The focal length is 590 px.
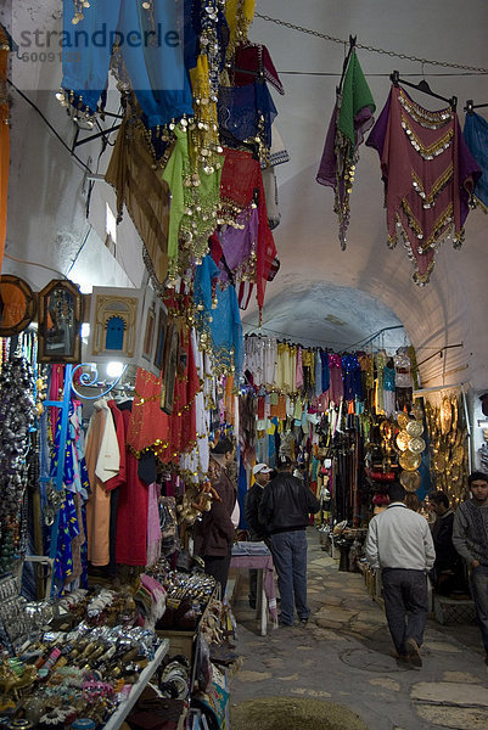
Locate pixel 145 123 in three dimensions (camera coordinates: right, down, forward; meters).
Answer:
(-0.46, -1.12, 2.74)

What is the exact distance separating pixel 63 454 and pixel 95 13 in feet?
6.71

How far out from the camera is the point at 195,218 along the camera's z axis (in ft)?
9.64

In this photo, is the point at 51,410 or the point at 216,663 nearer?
the point at 51,410

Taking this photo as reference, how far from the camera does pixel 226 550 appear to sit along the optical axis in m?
5.46

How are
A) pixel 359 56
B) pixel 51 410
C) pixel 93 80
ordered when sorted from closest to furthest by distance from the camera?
pixel 93 80 < pixel 51 410 < pixel 359 56

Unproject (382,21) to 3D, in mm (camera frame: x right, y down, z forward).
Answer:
(1316, -3261, 5617)

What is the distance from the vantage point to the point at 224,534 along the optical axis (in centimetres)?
541

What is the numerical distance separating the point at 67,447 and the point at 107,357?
0.67m

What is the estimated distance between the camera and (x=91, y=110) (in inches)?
81.8

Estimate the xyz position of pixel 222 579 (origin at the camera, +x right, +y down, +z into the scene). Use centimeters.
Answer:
(-21, 203, 561)

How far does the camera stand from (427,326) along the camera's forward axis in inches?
391

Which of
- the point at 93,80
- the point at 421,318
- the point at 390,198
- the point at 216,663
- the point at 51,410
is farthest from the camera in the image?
the point at 421,318

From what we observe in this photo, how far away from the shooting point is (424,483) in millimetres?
10797

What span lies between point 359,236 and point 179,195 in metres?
6.98

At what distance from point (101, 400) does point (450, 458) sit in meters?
6.42

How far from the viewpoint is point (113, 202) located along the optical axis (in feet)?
14.3

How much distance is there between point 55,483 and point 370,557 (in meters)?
3.60

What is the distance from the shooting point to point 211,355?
4.67 metres

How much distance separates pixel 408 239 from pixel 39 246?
3.31 metres

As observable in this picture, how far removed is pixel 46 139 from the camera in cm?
304

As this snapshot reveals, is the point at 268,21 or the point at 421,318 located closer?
the point at 268,21

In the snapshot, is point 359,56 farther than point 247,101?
Yes
